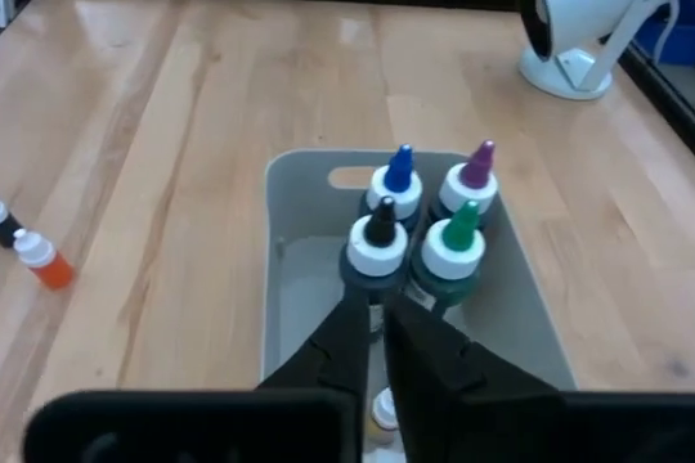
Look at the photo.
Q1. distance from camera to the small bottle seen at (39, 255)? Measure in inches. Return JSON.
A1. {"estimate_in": 10.0}

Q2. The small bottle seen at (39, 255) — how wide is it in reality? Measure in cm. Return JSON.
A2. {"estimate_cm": 1.9}

